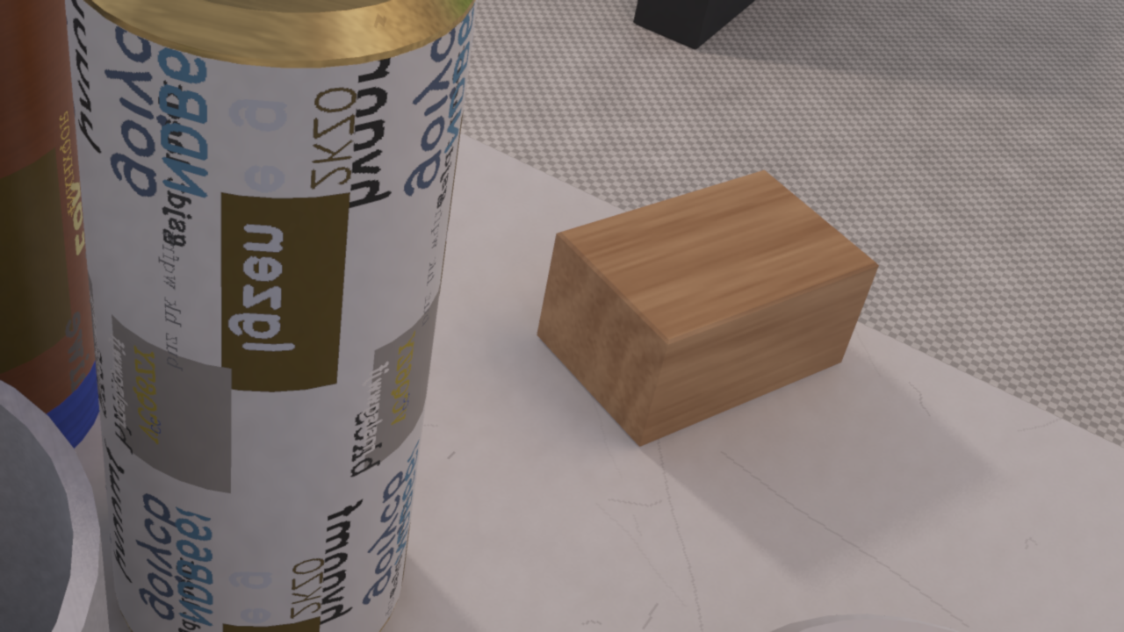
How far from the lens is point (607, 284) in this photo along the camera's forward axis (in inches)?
11.76

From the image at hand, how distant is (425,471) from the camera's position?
0.292m

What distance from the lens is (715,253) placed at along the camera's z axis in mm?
312

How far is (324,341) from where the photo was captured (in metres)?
0.193

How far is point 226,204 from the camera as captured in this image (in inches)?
6.87

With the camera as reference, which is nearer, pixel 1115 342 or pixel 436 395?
pixel 436 395

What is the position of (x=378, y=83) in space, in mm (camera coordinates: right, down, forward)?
(-22, -28, 169)

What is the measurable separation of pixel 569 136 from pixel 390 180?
149.6 cm

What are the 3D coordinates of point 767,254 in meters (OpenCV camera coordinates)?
(0.047, -0.014, 0.315)

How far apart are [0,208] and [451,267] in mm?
131

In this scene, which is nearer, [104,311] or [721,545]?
[104,311]

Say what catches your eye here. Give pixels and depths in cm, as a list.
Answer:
- block (702,303): 29.8 cm

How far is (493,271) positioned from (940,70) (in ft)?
5.624

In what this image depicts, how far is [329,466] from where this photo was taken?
21.0 cm

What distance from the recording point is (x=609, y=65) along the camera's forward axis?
1806 mm

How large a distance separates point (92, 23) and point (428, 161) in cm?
4.5

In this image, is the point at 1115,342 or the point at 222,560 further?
the point at 1115,342

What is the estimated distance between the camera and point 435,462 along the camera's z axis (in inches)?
11.59
